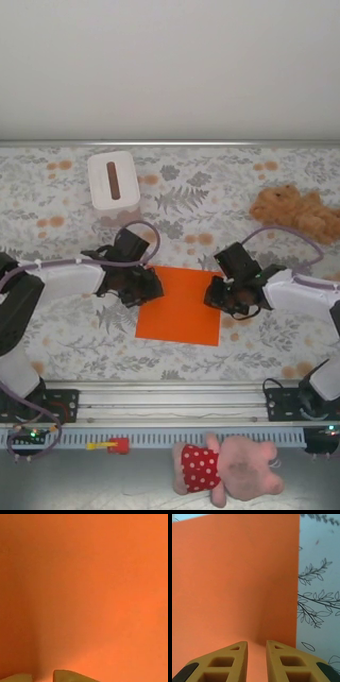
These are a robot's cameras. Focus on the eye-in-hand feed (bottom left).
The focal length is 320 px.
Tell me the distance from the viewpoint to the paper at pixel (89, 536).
The paper at pixel (89, 536) sits about 0.088 m away.

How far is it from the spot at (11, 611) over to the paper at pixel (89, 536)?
Straight line: 0.030 m.

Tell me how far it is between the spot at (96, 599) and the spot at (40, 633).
Straight line: 0.021 m.

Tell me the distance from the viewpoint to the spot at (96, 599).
The camera is 0.101 m from the spot at (96, 599).

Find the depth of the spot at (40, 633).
Somewhere near 0.092 m.

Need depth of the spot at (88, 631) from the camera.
Maybe 0.105 m.

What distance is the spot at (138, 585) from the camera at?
Approximately 0.111 m.

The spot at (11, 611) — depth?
Estimated at 0.083 m.

